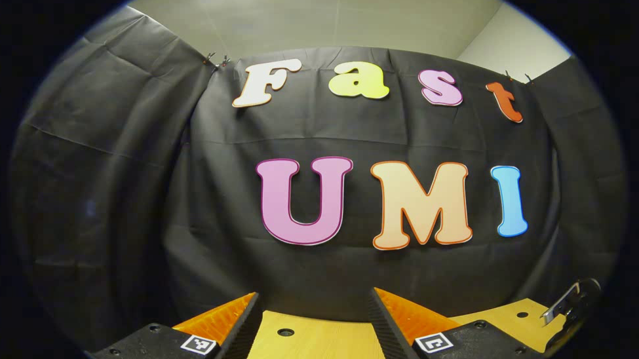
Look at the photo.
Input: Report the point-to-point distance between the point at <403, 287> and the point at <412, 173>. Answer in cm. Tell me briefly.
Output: Looks like 41.0 cm.
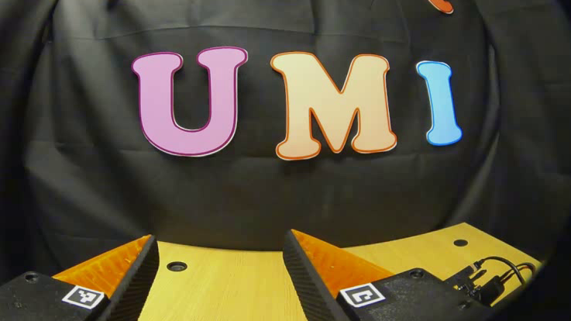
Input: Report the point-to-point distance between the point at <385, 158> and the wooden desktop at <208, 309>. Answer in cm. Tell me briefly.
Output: Looks like 59.0 cm.
